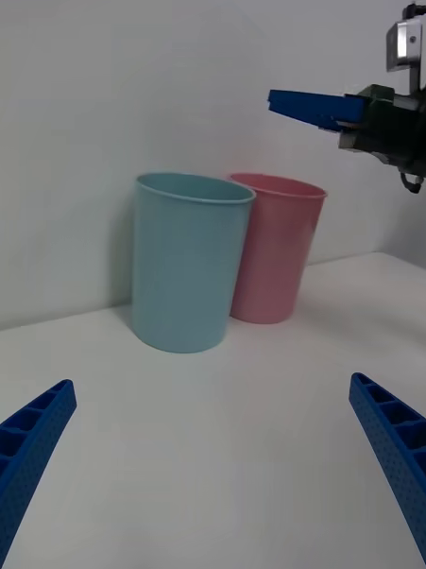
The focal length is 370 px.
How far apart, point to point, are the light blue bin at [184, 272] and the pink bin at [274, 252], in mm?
158 millimeters
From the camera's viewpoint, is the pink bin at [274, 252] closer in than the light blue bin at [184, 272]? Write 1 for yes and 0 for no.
0
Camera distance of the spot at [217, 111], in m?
0.576 meters
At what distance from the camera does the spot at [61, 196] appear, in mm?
486 millimeters
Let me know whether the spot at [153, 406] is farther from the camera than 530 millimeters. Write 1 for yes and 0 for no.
0
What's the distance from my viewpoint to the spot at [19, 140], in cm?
44.1 centimeters
